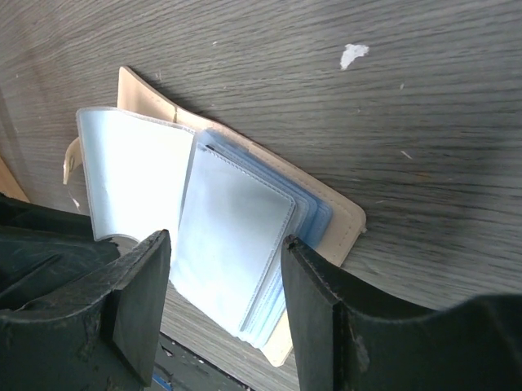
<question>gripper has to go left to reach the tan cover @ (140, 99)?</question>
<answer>yes</answer>
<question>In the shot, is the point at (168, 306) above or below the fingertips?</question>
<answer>below</answer>
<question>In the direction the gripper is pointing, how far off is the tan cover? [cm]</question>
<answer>8.1 cm</answer>
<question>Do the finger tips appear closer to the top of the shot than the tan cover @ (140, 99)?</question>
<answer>no</answer>
